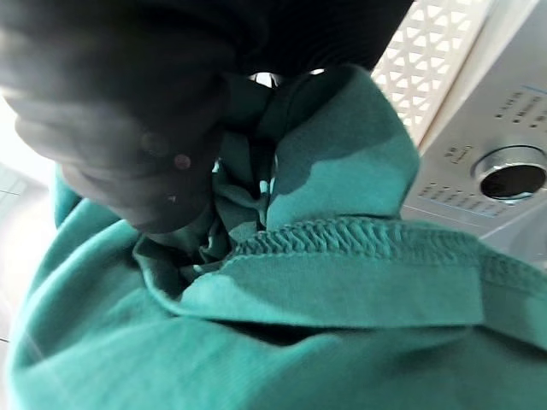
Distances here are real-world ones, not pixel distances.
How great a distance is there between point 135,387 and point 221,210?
0.156ft

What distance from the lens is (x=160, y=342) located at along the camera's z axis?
63 mm

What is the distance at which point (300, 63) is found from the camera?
7.3 cm

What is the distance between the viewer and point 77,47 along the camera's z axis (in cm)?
4.5

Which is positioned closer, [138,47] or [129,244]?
[138,47]

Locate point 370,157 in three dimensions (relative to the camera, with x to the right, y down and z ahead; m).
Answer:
(0.030, -0.016, 0.074)

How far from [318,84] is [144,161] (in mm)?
49

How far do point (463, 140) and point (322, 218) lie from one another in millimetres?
210

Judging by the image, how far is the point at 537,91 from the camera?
6.97 inches

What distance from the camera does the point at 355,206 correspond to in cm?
7.1

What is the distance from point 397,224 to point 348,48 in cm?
4.7

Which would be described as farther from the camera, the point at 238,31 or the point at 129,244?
the point at 129,244

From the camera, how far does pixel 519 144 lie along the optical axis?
0.659 feet

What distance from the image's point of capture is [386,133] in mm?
74

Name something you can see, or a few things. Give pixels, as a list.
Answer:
- teal folds (342, 282)

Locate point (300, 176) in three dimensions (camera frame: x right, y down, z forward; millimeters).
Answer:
(11, -12, 76)

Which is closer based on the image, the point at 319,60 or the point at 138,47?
the point at 138,47

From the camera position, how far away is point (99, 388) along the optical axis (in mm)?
61
